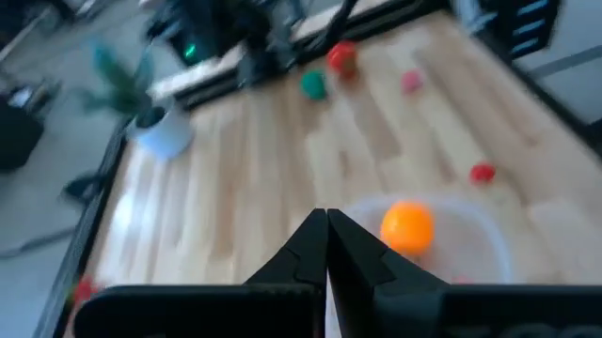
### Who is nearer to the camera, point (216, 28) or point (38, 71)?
point (216, 28)

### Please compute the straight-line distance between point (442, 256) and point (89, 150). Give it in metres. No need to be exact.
roughly 2.9 meters

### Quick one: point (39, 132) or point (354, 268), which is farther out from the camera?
point (39, 132)

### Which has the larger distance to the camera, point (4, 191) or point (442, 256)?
point (4, 191)

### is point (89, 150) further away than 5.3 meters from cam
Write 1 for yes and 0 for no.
0

